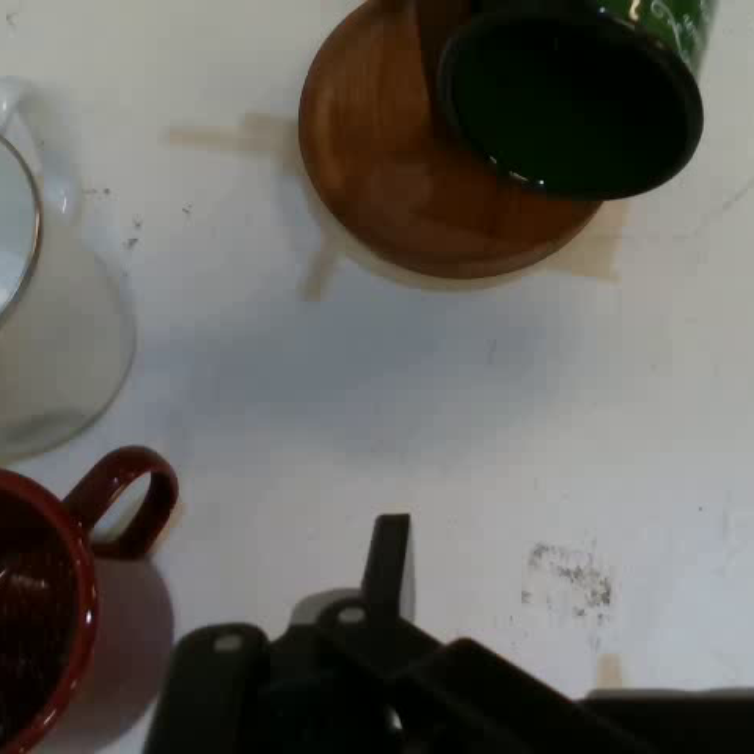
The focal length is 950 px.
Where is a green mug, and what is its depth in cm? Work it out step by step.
Pixel: (574, 93)
Endpoints: (440, 100), (701, 100)
Size in the image = 701 − 440 = 261 px
Physical size ≈ 9.3 cm
Distance = focal length × physical size ÷ size in the image = 950 × 9.3 ÷ 261 = 33.9 cm
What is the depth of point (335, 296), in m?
0.420
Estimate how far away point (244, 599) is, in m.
0.378
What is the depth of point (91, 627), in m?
0.283
